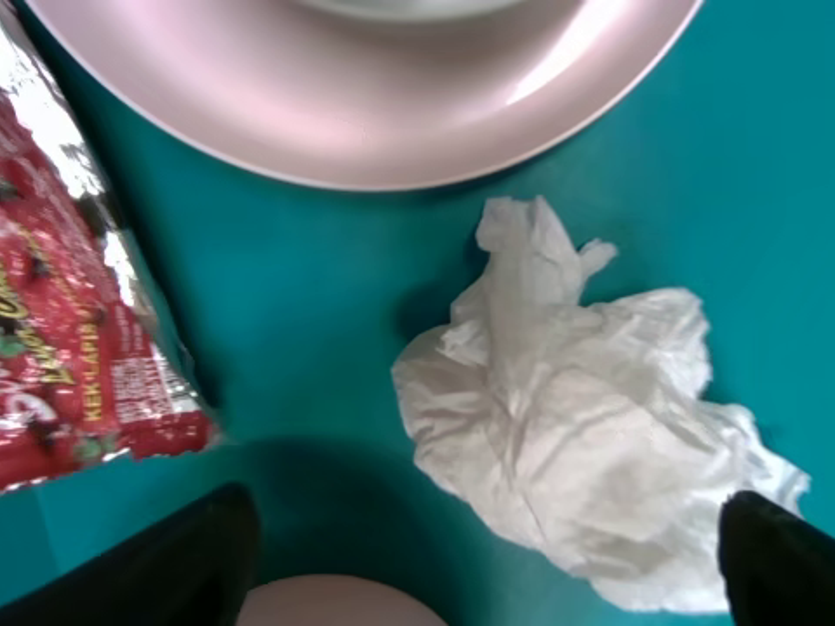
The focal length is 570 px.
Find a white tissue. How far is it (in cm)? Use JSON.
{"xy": [566, 432], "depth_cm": 13.5}
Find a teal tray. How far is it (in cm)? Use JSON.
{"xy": [778, 179], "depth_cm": 16.8}
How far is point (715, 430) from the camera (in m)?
0.148
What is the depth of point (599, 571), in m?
0.146
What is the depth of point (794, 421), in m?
0.181
